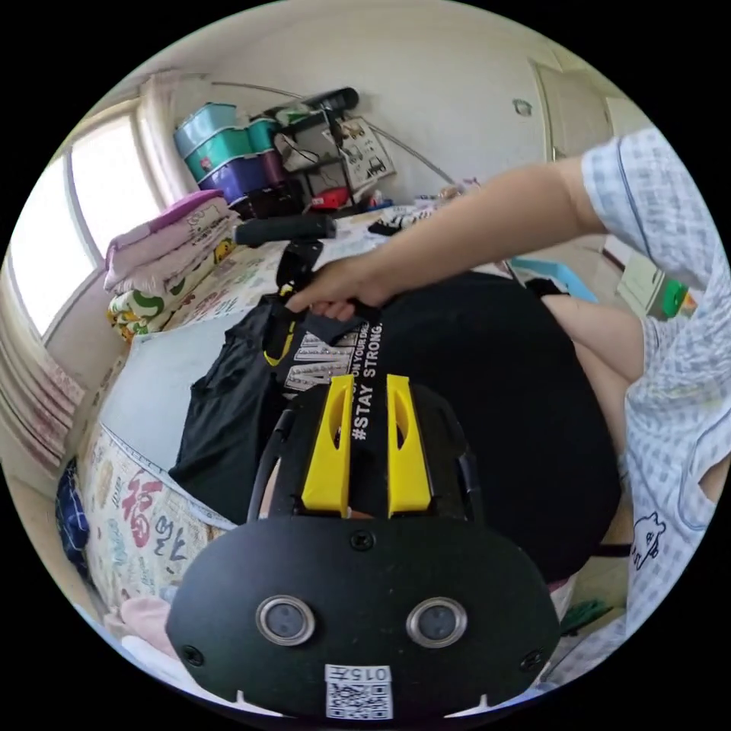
Operator: From where this photo was taken, how far away is the surface at (437,295) (centimetres)?
Robot: I'd say 41.9 cm.
Operator: So how far away from us is the surface at (203,374) in this picture (centimetres)?
Robot: The depth is 42.2 cm.
Operator: depth from camera for the surface at (348,231)
I need it in centimetres.
Robot: 86.1 cm.
Operator: The surface at (236,438) nearer to the lens than the surface at (448,536)?
Robot: nope
Operator: Say the depth of the surface at (371,333). I need it in centimetres.
Robot: Around 38.6 cm.
Operator: How far off is the surface at (348,231) from the surface at (205,336) (centimetres)?
Robot: About 75.2 cm apart.
